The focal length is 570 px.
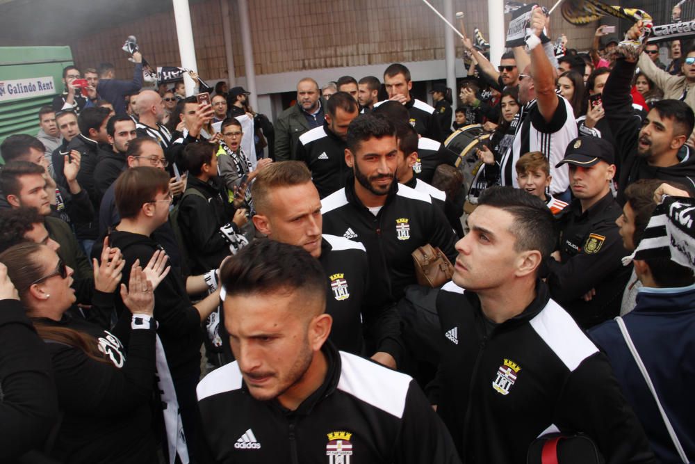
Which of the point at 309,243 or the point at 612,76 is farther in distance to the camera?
the point at 612,76

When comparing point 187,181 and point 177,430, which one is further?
point 187,181

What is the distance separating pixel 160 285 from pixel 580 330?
7.49ft

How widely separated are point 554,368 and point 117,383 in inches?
76.0

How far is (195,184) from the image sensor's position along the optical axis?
4.71 metres

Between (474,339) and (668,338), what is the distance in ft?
2.44

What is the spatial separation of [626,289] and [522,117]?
8.78 feet

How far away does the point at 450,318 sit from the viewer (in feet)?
8.70

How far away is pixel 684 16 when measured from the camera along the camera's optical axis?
12.3 m

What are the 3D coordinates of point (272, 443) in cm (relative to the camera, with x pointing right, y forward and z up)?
(-24, 184, -69)

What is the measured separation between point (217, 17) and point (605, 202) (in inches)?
503

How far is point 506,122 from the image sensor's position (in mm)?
6590

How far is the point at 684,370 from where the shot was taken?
2123mm

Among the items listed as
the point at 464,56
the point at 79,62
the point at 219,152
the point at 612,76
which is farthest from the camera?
the point at 79,62

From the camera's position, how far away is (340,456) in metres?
1.82

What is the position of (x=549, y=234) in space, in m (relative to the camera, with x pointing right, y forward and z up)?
(0.91, 2.55, -0.01)

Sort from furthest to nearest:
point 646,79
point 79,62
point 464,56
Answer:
1. point 79,62
2. point 464,56
3. point 646,79

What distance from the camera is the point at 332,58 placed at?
46.1ft

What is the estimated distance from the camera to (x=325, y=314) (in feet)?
6.12

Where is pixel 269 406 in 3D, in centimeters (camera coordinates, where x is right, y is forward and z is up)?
(-26, 187, -57)

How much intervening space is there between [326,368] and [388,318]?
1.29 m

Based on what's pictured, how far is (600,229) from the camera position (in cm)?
331

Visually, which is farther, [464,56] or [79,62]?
[79,62]
